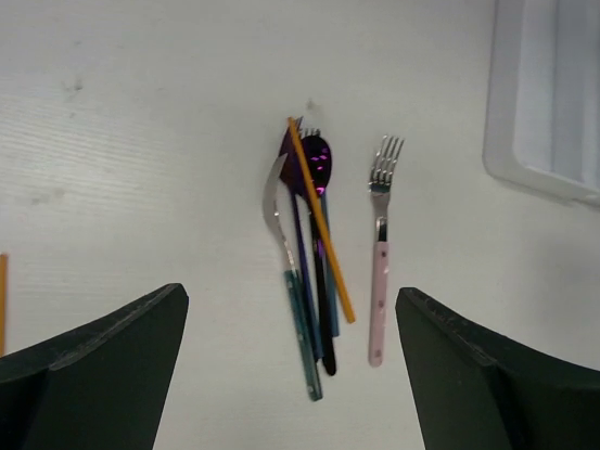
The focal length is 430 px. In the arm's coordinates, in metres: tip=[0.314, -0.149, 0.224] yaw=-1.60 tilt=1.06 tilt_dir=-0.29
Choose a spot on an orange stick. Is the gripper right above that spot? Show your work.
Orange stick: at (1, 299)
Spot straight below the gripper: (195, 296)
Gap right in the image ≈ -0.130 m
Gap up in the image ≈ -0.004 m
Image right, in the arm's axes = (cos(yaw), sin(yaw)) = (cos(-1.60), sin(-1.60)) = (-0.029, -1.000)
Image up, in the arm's axes = (-sin(yaw), cos(yaw)) = (1.000, -0.029)
Move = gap right × image right + gap up × image up = -0.130 × (-0.029, -1.000) + (-0.004) × (1.000, -0.029) = (0.000, 0.130) m
New position = tip + move = (0.314, -0.149) + (0.000, 0.130) = (0.314, -0.019) m
Distance to move = √(0.000² + 0.130²) = 0.130 m
Lined up (within 0.02 m)? 0.130 ≥ 0.02, so no
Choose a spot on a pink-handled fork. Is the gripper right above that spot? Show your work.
Pink-handled fork: at (378, 294)
Spot straight below the gripper: (195, 296)
Gap right in the image ≈ 0.164 m
Gap up in the image ≈ 0.002 m
Image right, in the arm's axes = (cos(yaw), sin(yaw)) = (cos(-1.60), sin(-1.60)) = (-0.029, -1.000)
Image up, in the arm's axes = (-sin(yaw), cos(yaw)) = (1.000, -0.029)
Move = gap right × image right + gap up × image up = 0.164 × (-0.029, -1.000) + 0.002 × (1.000, -0.029) = (-0.003, -0.164) m
New position = tip + move = (0.314, -0.149) + (-0.003, -0.164) = (0.311, -0.313) m
Distance to move = √((-0.003)² + (-0.164)²) = 0.164 m
Lined up (within 0.02 m)? 0.164 ≥ 0.02, so no
